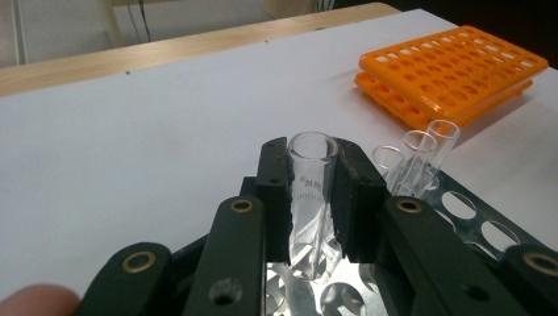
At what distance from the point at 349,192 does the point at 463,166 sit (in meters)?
0.269

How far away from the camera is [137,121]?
11.20 inches

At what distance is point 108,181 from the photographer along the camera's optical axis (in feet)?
0.767

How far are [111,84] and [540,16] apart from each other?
1.209 metres

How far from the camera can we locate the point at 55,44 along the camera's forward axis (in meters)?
1.660

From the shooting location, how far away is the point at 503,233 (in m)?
0.150

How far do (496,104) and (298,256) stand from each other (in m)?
0.368

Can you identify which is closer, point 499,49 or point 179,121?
point 179,121

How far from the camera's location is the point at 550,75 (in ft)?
1.476

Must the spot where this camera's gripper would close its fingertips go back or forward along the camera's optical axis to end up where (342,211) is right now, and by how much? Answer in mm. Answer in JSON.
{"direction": "back", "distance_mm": 25}

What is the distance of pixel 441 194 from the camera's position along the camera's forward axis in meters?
0.164

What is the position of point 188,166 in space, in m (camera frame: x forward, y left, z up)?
(0.253, 0.080, -0.007)

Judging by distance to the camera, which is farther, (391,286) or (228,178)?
(228,178)

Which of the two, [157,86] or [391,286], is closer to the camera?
[391,286]

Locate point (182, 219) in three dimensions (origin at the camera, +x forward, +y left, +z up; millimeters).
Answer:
(218, 74, -47)

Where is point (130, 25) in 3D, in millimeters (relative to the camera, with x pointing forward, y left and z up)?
(1377, 717, 643)

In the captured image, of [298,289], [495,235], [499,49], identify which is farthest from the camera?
[499,49]

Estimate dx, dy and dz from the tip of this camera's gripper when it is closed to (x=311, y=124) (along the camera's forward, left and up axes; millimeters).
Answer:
(199, -25, 39)

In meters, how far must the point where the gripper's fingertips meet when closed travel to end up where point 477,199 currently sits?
0.120

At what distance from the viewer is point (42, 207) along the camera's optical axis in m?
0.211

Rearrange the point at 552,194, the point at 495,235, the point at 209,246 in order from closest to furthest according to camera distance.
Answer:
the point at 209,246, the point at 495,235, the point at 552,194

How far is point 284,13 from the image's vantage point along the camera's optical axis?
6.634 feet

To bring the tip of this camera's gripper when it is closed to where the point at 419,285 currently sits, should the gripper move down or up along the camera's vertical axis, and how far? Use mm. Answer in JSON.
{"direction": "down", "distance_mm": 23}

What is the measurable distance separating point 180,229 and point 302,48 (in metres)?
0.328

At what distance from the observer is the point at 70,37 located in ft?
5.678

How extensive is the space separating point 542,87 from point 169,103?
52.7 cm

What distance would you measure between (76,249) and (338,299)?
0.185m
